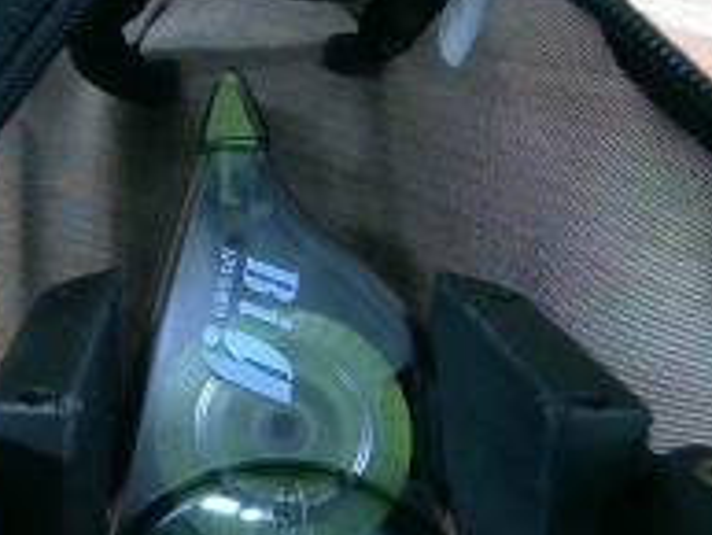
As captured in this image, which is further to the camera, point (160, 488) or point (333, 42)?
point (333, 42)

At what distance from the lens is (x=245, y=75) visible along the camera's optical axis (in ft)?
0.519

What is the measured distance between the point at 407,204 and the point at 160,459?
0.082m

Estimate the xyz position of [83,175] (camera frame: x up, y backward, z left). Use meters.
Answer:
(0.018, -0.149, 0.052)

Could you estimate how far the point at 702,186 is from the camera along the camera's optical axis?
0.529 ft

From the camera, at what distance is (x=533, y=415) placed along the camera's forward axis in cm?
7.8

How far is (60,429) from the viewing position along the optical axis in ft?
0.221

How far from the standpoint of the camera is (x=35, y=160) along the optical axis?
0.149 metres

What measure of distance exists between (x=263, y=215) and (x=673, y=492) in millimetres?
52

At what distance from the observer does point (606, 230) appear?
157 millimetres

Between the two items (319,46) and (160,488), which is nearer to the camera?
(160,488)

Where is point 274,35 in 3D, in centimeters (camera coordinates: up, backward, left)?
(4.6, -16.2, 1.7)

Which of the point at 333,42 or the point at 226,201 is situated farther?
the point at 333,42

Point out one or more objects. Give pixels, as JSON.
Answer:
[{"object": "clear correction-tape dispenser", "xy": [263, 470]}]

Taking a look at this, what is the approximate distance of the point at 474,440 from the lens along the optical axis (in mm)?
90

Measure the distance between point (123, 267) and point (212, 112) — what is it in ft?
0.145

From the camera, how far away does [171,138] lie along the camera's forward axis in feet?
0.502
